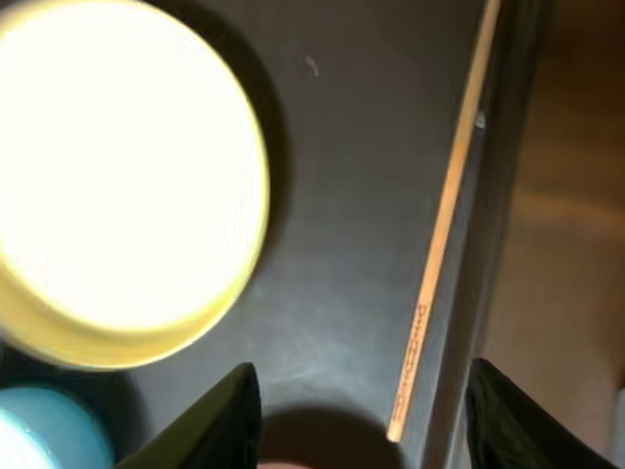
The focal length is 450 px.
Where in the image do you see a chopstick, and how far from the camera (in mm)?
(442, 235), 209 mm

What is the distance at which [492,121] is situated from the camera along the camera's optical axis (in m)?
0.20

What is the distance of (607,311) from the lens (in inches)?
7.82

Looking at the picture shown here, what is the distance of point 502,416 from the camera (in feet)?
0.23

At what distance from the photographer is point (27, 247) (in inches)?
10.04

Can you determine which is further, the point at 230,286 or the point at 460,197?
the point at 230,286

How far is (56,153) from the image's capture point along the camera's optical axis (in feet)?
0.81

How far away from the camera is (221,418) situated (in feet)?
0.23

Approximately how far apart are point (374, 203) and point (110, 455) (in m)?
0.20

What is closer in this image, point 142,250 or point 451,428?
point 451,428

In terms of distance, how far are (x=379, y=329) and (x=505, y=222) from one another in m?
0.08

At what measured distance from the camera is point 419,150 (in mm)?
208

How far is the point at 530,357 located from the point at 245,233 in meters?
0.15

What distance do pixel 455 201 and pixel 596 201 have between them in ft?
0.21

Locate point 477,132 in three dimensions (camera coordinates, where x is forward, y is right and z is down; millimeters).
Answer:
(200, 76, -47)

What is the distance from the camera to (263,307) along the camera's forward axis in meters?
0.23

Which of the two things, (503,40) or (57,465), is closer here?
(503,40)

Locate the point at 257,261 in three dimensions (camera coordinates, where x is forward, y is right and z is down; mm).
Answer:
(231, -27, 14)
